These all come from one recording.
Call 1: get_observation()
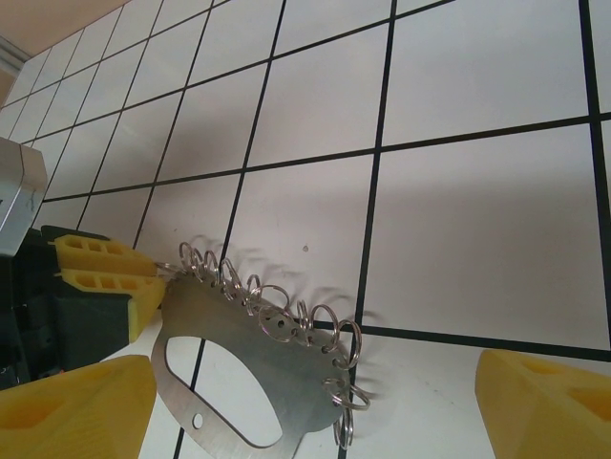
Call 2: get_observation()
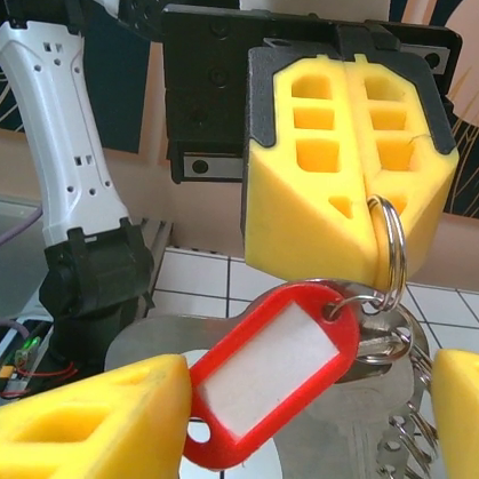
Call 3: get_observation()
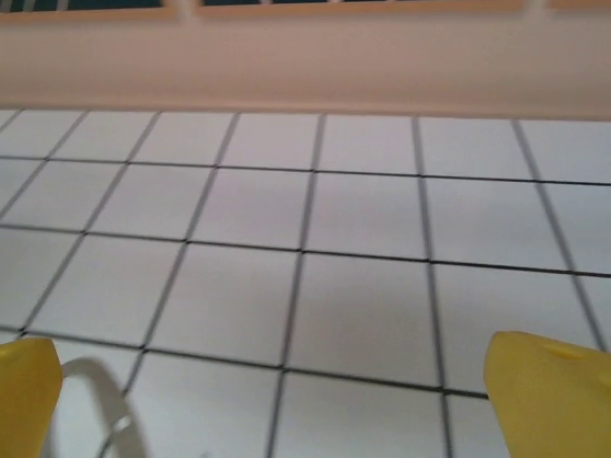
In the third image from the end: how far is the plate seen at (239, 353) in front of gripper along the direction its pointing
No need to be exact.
0.09 m more.

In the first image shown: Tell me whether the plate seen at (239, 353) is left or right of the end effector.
From what I can see, left.

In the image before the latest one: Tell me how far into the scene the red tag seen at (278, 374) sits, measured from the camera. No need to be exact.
It's roughly 0.09 m from the lens.

